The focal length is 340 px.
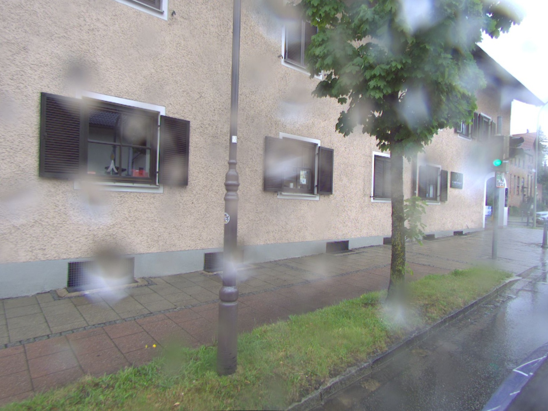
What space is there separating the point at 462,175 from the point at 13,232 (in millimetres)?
15027

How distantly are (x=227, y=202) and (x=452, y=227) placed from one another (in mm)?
10853

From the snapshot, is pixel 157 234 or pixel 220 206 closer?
pixel 157 234

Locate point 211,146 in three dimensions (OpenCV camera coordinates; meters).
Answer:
(-1.20, -1.08, 6.40)

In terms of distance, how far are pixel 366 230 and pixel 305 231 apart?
2.56 metres

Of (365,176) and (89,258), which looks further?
(365,176)

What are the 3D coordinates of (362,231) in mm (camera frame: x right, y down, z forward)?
(2488, 703, 9832)

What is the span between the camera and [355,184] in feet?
31.2

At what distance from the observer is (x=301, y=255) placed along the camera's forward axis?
8085mm

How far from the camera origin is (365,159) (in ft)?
32.0

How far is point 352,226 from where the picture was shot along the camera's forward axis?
9.53 meters

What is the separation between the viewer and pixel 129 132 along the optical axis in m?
8.41

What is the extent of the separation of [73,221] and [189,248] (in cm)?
199

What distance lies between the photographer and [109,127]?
8.08 meters

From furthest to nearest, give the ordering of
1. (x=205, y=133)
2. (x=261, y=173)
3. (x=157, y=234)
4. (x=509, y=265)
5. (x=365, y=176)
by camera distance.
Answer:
1. (x=365, y=176)
2. (x=509, y=265)
3. (x=261, y=173)
4. (x=205, y=133)
5. (x=157, y=234)

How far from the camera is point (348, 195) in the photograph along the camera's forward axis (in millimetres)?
9369

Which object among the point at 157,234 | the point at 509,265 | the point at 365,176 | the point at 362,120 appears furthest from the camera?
the point at 365,176

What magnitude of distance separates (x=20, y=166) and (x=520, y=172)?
66958 millimetres

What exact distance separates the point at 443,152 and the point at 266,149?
8860mm

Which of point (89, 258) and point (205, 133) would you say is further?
point (205, 133)

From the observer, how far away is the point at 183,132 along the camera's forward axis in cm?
589

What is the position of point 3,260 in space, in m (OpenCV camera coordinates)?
(-3.59, 0.70, 4.29)

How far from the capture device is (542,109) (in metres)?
20.7
